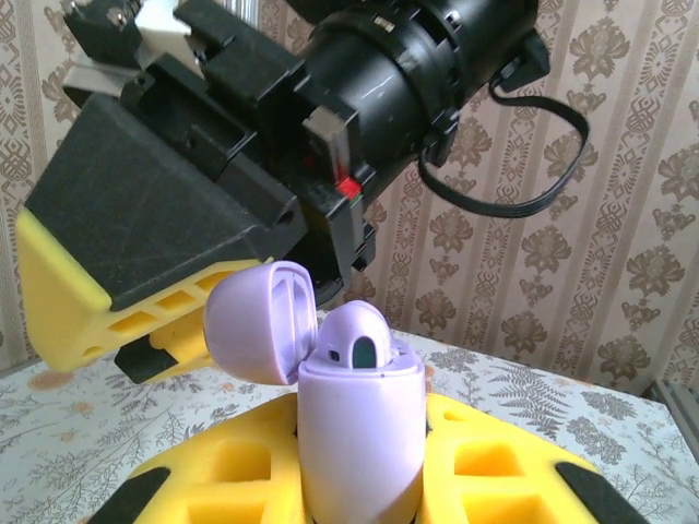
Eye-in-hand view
Question: For pixel 37,463 and pixel 64,361, whose distance to the camera is larger?
Answer: pixel 37,463

Question: How far is pixel 321,96 from me, looking through this camera in m?
Answer: 0.105

Question: Does pixel 389,406 fall at a range of less than 0.03m from the camera?
Answer: Nope.

Question: Tell me how far into the scene pixel 107,123 sits, measured from the camera. [m]
Answer: 0.103

